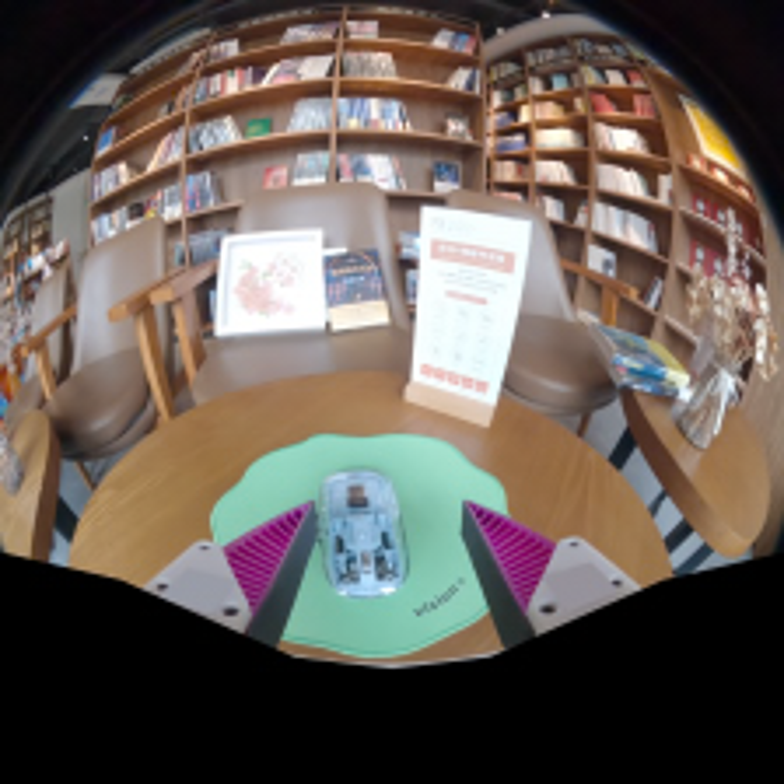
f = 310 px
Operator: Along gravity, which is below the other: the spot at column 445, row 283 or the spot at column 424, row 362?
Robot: the spot at column 424, row 362
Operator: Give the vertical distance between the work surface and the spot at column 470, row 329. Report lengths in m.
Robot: 0.100 meters
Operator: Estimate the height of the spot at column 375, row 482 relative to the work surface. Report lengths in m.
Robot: 0.021 meters
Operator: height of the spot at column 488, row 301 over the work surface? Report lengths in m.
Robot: 0.133 meters
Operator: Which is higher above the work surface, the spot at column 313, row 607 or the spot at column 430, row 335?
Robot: the spot at column 430, row 335
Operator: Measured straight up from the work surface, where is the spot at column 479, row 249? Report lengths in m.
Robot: 0.182 meters
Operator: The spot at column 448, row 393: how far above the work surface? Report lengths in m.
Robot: 0.019 meters
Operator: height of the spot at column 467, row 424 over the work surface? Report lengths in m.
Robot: 0.000 meters
